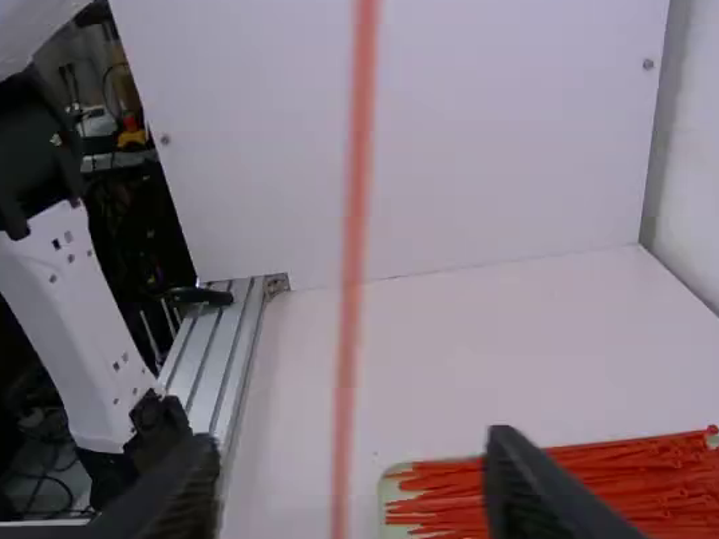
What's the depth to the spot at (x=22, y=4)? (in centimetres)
~23 cm.
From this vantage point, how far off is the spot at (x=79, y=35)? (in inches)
~63 in.
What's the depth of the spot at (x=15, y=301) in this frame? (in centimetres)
~34 cm.
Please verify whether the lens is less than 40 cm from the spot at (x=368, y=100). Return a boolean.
False
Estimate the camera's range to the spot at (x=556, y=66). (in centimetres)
~77 cm.
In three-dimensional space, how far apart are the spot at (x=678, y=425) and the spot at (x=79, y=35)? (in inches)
~72 in.
